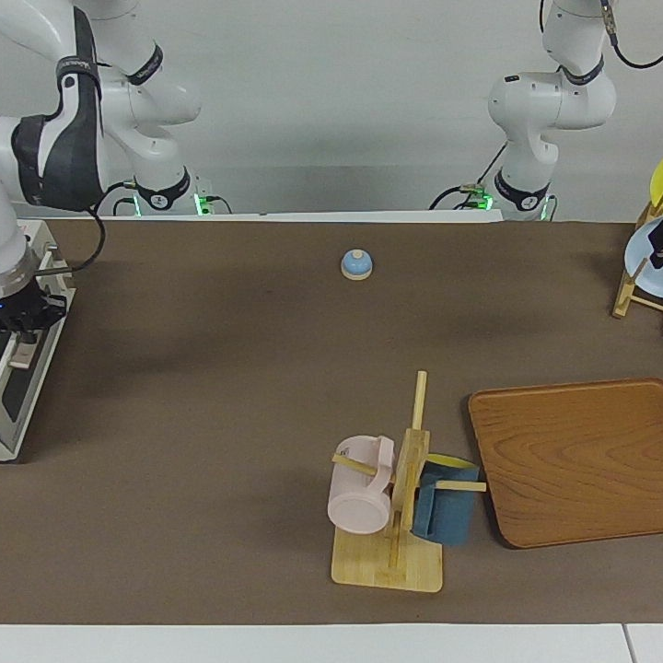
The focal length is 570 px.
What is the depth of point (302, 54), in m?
1.573
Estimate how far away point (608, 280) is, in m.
1.153
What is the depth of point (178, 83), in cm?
107.9
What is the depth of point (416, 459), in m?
0.597
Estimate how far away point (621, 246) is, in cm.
120.7
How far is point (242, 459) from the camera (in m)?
0.924
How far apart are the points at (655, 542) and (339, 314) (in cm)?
64.3
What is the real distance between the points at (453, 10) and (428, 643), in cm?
146.9
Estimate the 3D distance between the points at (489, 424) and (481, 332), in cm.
19.8
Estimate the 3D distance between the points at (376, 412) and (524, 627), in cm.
38.5
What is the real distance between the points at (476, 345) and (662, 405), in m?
0.332
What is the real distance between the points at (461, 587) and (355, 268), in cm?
61.0
